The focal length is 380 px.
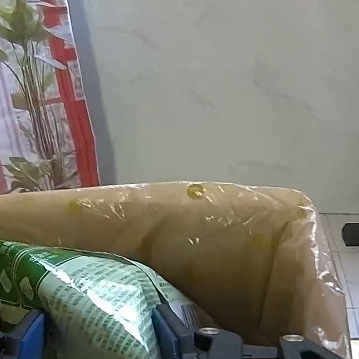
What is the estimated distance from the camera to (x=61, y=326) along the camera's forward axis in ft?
0.377

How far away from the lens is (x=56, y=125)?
123.8 centimetres

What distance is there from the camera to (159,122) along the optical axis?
1522 mm

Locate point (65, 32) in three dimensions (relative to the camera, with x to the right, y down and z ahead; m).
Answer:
(-0.365, -0.510, 1.204)

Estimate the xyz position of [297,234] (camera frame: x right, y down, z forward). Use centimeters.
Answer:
(6.3, 2.7, 19.4)

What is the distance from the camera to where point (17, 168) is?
1.140 meters

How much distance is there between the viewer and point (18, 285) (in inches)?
5.15

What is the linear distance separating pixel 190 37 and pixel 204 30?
0.060 m

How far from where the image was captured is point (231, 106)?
4.769 feet

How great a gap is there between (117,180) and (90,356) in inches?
60.91

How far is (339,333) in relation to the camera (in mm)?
128

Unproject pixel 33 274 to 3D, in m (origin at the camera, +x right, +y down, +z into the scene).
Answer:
(-0.051, 0.034, 0.126)

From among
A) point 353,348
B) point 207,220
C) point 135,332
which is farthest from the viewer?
point 353,348

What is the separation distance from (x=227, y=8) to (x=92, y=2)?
0.508m

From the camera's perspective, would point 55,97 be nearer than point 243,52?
Yes

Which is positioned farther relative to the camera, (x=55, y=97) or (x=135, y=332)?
(x=55, y=97)

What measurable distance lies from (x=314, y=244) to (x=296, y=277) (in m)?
0.018

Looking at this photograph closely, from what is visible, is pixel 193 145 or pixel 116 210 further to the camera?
pixel 193 145

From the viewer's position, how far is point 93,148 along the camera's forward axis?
1383mm

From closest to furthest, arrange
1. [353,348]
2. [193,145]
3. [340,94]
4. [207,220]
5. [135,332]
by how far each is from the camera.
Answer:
[135,332]
[207,220]
[353,348]
[340,94]
[193,145]

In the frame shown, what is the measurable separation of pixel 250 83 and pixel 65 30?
2.265 ft

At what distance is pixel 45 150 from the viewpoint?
122.0cm

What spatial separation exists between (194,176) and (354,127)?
0.692 metres
